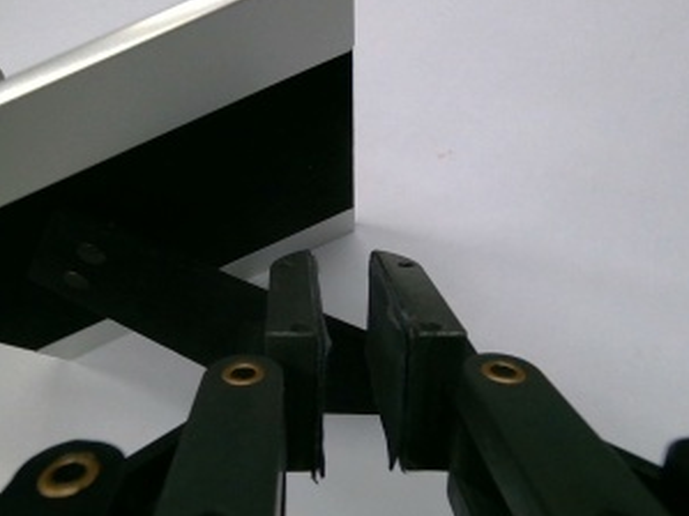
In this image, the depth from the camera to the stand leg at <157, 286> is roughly 15 centimeters.
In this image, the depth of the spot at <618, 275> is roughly 23 centimeters.
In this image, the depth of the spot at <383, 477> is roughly 20 centimeters.
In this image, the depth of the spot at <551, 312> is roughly 22 centimeters.
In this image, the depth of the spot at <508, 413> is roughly 6 centimeters.
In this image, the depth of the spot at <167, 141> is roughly 13 centimeters.
